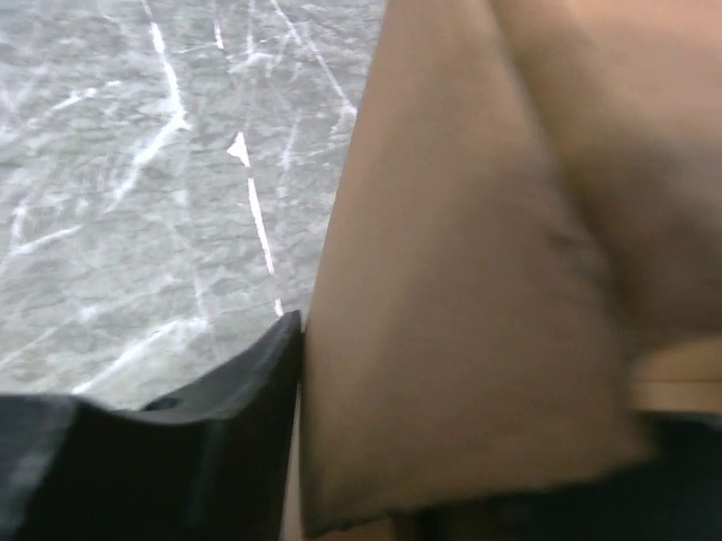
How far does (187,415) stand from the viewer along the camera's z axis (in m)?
0.066

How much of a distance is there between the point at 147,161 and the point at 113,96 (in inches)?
2.13

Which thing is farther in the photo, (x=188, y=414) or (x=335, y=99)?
(x=335, y=99)

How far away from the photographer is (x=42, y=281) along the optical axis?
190 millimetres

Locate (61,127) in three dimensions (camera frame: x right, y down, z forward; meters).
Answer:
(-0.159, -0.078, 0.233)

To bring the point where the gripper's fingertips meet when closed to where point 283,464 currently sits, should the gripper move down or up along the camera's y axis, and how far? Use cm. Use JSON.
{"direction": "down", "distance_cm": 3.2}

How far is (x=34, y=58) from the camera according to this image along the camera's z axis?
25.3 cm

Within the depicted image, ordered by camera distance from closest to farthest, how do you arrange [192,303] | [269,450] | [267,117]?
1. [269,450]
2. [192,303]
3. [267,117]

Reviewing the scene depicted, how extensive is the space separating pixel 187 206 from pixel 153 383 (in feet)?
0.307

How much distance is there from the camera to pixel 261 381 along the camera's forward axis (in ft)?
0.296

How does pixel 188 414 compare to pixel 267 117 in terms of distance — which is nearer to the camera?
pixel 188 414

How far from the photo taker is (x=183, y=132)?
10.00 inches

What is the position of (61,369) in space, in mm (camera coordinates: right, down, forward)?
(-119, 38, 174)

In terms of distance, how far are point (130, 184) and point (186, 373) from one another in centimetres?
10.7

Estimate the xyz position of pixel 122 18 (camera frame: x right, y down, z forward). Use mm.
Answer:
(-158, -170, 291)

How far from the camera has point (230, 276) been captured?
21.5cm

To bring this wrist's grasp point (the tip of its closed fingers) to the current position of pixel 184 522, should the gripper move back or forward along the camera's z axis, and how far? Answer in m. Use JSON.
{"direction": "back", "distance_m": 0.089}

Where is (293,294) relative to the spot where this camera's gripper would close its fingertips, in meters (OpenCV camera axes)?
(-0.026, -0.007, 0.069)

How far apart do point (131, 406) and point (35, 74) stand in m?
0.203

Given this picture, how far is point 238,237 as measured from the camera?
227 millimetres

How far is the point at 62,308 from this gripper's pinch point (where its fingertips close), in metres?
0.126

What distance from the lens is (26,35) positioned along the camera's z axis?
0.261m

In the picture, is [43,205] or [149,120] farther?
[149,120]

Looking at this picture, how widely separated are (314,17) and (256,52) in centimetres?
7.4

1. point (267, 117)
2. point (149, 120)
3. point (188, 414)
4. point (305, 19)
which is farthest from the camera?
point (305, 19)

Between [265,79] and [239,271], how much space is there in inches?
5.99

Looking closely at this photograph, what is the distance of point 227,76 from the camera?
0.288m
